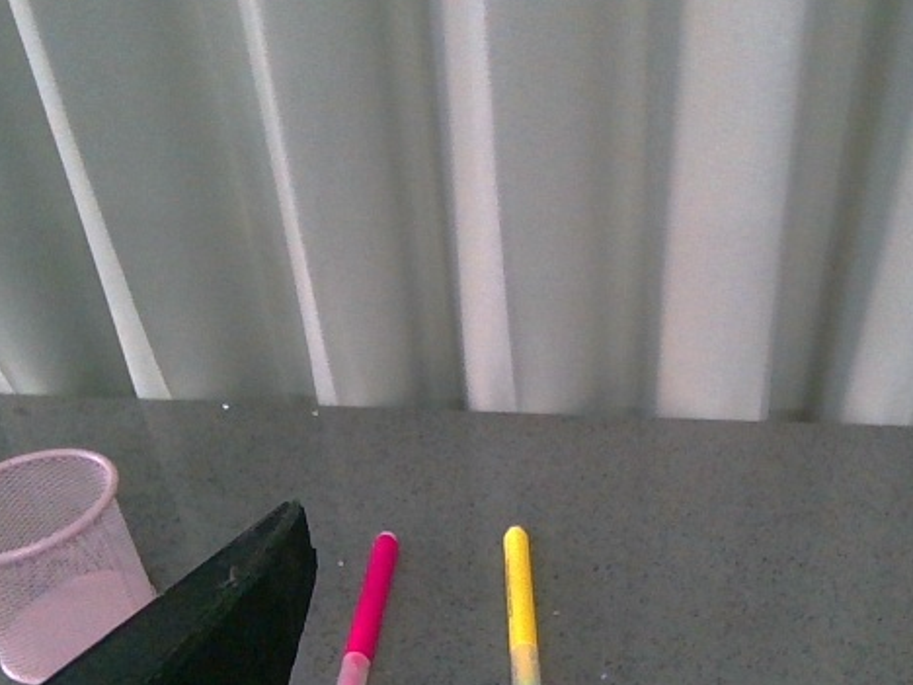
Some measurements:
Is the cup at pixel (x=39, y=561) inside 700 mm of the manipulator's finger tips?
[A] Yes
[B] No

A

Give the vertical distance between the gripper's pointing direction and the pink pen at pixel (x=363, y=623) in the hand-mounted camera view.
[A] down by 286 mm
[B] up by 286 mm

A

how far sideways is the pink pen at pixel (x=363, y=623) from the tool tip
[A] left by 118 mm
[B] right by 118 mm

A

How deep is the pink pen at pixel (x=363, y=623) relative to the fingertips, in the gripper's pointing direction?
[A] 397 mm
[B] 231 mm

B

